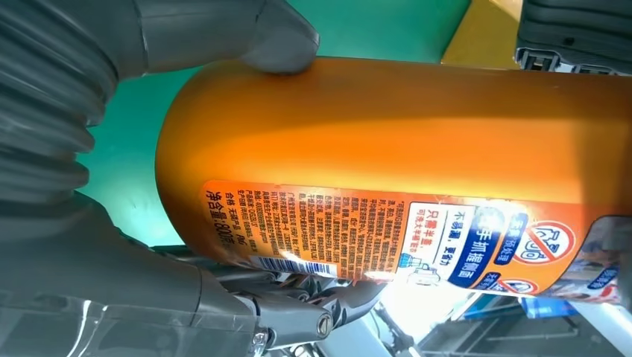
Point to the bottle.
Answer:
[402,148]

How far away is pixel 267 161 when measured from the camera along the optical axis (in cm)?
9.5
